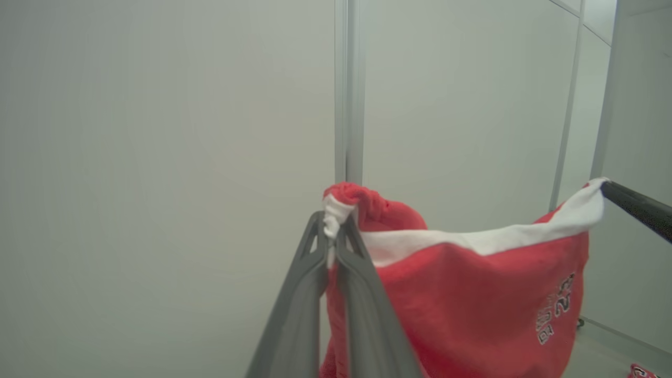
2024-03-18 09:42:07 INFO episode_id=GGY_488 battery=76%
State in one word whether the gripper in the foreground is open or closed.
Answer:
Closed
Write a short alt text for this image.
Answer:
A gripper pinches the white edge of a red garment in front of pale wall panels.
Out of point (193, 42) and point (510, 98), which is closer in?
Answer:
point (193, 42)
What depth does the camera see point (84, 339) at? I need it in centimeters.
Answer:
38.0 centimetres
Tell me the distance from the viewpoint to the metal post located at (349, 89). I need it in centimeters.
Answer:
50.2 centimetres
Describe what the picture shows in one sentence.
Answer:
A gray gripper holds one end of a red cloth item with a white band while a dark tool at the right holds the other end, with plain pale panels behind.
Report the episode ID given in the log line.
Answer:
GGY_488
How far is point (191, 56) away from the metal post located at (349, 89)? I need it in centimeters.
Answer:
27.6 centimetres
